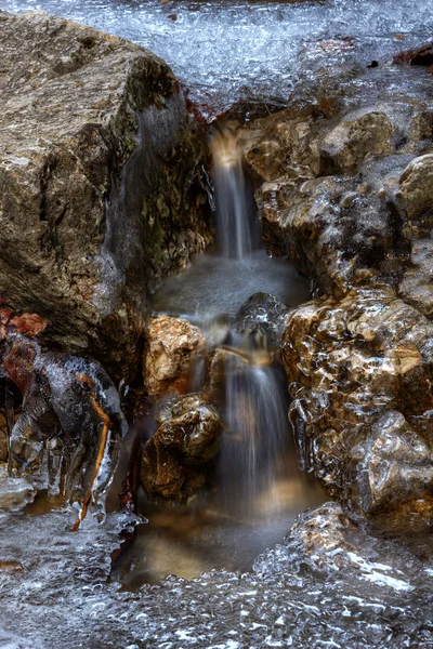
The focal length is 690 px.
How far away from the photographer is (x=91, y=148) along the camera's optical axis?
2.99m

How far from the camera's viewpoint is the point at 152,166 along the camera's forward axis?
3.57m

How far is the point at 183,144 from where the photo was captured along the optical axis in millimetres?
3902

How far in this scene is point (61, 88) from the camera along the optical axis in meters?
3.43

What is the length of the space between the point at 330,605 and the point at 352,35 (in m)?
4.28

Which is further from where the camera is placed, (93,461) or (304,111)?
(304,111)

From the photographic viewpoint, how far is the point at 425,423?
2.77 m

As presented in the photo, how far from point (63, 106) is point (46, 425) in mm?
1504

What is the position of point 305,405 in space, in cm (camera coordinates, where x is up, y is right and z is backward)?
(-35, 39, -300)

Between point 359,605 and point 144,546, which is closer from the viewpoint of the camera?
point 359,605

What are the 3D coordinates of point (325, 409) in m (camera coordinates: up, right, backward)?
(-0.36, 0.46, -2.92)

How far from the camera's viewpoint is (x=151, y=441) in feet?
10.1

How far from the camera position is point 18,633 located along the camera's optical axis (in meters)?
2.14

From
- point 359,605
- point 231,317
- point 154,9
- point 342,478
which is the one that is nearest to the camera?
point 359,605

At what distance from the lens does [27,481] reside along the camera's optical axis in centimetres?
321

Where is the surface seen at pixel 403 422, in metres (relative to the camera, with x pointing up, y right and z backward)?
(-0.39, 0.74, -2.74)

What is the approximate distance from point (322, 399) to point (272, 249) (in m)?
1.26

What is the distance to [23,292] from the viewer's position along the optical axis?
309cm

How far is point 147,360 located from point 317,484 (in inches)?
39.0

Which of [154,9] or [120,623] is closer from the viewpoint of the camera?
[120,623]

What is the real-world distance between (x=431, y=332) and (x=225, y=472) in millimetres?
1107

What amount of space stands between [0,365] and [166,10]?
3760mm

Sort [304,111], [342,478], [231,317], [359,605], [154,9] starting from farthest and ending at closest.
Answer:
[154,9], [304,111], [231,317], [342,478], [359,605]
